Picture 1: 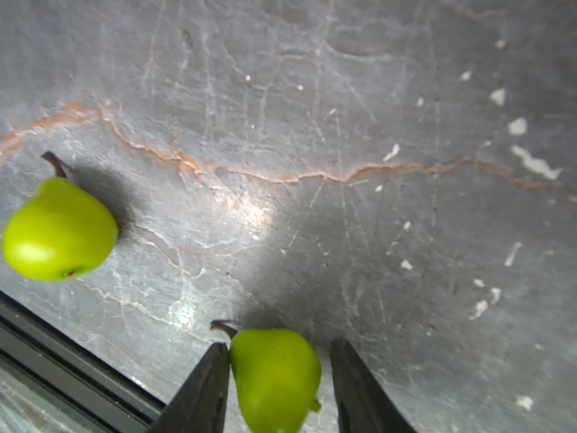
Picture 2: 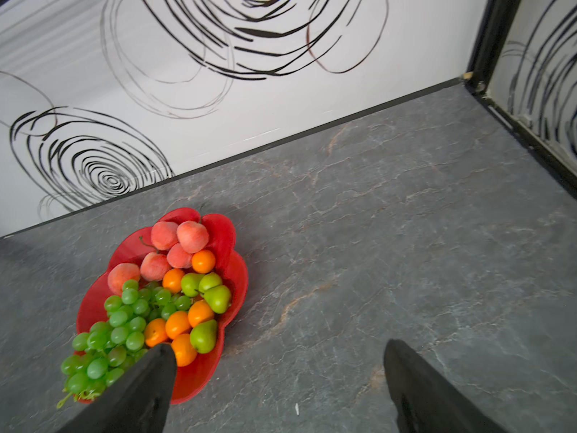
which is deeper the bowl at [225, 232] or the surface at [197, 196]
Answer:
The surface at [197, 196].
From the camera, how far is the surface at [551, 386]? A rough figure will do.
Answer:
Approximately 21cm.
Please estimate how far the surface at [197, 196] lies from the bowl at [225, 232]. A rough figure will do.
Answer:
Approximately 16cm.
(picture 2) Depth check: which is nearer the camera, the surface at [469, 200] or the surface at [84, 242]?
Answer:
The surface at [469, 200].
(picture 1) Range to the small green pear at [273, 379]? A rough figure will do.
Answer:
Approximately 8cm.
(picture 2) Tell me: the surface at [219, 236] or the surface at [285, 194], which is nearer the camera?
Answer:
The surface at [219, 236].
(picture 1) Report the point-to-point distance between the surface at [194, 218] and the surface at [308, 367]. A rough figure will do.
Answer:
Approximately 7cm.
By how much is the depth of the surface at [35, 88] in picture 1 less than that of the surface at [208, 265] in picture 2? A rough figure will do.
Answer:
25cm.
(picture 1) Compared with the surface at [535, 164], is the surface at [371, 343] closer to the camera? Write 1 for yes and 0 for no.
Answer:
0
